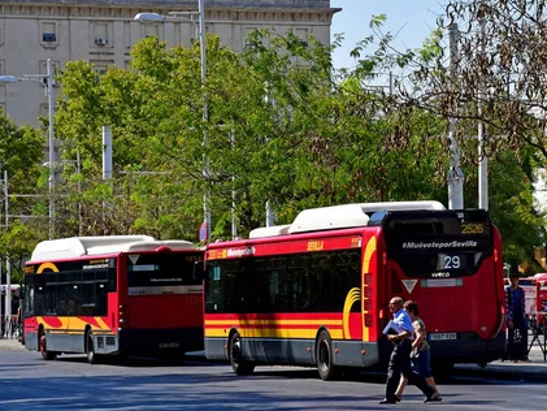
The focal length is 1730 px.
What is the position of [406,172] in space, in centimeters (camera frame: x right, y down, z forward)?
(326, -82, 4264)

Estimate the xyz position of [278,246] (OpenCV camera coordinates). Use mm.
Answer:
(101, 793, 33562)

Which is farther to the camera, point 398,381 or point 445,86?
point 445,86

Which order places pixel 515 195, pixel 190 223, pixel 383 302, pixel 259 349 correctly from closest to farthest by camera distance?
pixel 383 302, pixel 259 349, pixel 190 223, pixel 515 195

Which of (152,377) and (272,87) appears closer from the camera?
(152,377)

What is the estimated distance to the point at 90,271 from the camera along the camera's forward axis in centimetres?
4240

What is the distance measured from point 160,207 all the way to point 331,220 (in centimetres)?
2202

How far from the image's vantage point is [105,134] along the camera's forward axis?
59.7 meters

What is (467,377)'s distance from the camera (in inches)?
1236

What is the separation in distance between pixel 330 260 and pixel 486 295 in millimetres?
3013

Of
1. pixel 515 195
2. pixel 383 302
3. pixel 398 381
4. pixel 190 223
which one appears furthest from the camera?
pixel 515 195

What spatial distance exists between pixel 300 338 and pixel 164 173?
1711cm

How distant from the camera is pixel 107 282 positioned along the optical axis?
41139 millimetres

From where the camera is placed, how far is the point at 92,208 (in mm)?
60801

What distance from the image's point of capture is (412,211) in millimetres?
29520

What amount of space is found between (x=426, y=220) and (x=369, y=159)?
1179cm

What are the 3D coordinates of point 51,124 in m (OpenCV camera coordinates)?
(-9.34, -3.41, 73.11)

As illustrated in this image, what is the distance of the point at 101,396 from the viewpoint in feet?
91.0

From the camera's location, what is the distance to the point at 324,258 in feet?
103

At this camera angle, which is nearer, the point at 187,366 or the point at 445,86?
the point at 445,86

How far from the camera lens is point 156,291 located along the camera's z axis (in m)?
40.7

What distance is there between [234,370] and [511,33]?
9.91 m

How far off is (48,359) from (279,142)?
9.16 metres
